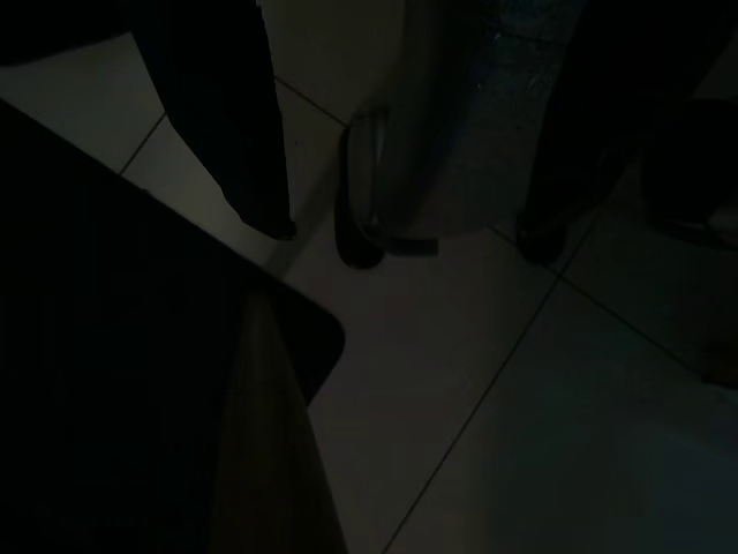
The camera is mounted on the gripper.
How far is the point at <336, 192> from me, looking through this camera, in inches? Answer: 24 inches from the camera.
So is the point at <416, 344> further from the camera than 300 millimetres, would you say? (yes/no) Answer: yes
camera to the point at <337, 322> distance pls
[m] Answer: The camera is 0.62 metres from the point at <337, 322>.
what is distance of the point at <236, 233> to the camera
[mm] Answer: Somewhere near 616 millimetres.
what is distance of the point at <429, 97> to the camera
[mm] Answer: About 167 millimetres from the camera.
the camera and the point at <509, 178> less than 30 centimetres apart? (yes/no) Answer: yes
